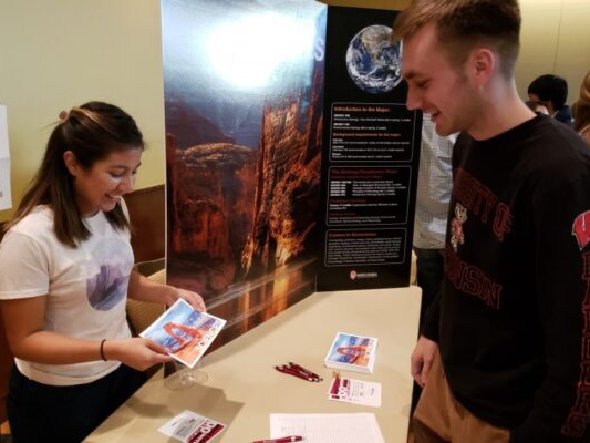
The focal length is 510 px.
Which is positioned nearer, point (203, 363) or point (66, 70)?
point (203, 363)

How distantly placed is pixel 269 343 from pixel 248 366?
174 millimetres

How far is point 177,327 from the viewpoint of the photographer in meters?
1.41

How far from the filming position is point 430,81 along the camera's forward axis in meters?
1.07

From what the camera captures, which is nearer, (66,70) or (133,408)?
(133,408)

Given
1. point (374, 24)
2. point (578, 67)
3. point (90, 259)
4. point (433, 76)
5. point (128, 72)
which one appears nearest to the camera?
point (433, 76)

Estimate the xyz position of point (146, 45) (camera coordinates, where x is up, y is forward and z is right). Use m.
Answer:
(1.01, 2.94, -0.86)

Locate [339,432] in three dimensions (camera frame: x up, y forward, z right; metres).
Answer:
(-0.55, 1.35, 0.12)

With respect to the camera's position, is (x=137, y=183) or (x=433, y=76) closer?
(x=433, y=76)

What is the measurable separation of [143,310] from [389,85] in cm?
135

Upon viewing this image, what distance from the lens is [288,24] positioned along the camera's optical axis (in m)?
1.78

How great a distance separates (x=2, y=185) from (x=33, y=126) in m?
0.43

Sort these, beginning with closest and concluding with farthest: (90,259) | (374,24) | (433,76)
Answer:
1. (433,76)
2. (90,259)
3. (374,24)

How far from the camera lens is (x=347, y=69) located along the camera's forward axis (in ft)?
6.90

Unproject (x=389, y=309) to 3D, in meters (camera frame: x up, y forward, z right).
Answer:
(-0.37, 2.15, 0.39)

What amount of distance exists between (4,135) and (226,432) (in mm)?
1464

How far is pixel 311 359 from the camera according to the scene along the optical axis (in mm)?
1715

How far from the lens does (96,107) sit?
130cm

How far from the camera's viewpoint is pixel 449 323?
1.20 metres

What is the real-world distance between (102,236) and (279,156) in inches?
29.1

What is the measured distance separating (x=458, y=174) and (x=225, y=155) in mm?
734

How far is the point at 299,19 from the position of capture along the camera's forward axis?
1836mm

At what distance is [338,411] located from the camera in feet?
4.73
